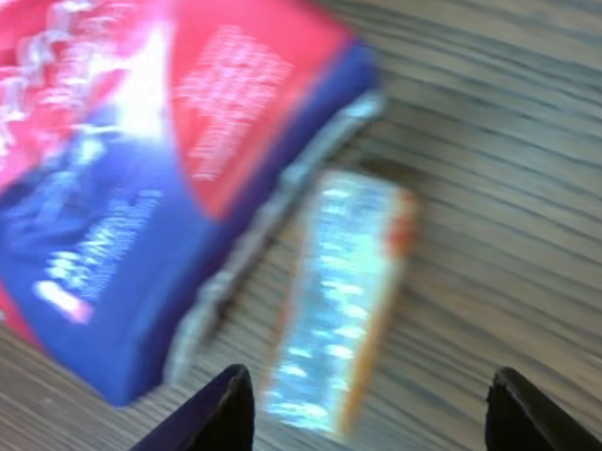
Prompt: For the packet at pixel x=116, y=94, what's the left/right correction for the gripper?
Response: 0.066 metres left

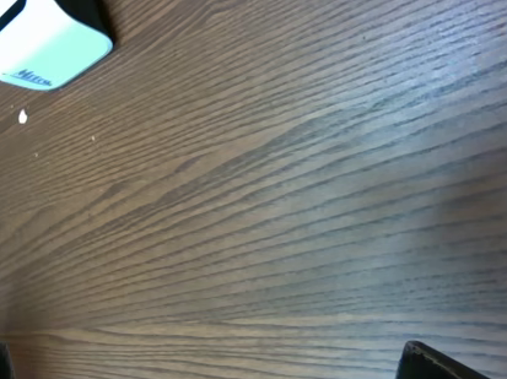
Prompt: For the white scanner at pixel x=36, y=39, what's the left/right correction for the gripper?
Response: 0.111 metres left

